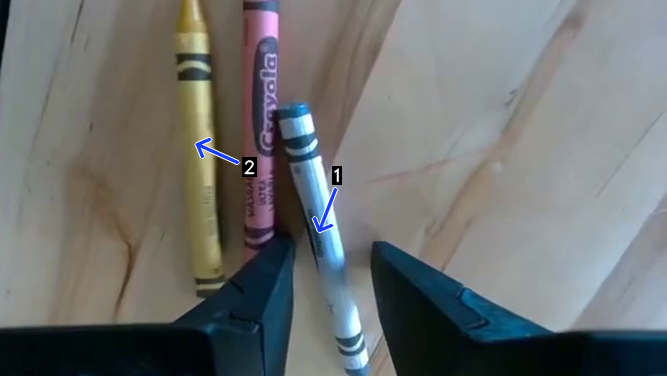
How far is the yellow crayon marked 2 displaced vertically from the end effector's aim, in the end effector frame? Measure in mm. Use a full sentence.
Seen from the wrist camera, the yellow crayon marked 2 sits off the gripper axis vertically, at 35 millimetres up.
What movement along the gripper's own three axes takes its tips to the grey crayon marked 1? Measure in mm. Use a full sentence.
In gripper coordinates, the offset from the fingertips to the grey crayon marked 1 is 7 millimetres to the left, 14 millimetres up and 13 millimetres back.
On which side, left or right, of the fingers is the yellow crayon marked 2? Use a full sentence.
Compared with the jaws, the yellow crayon marked 2 is off to the left.
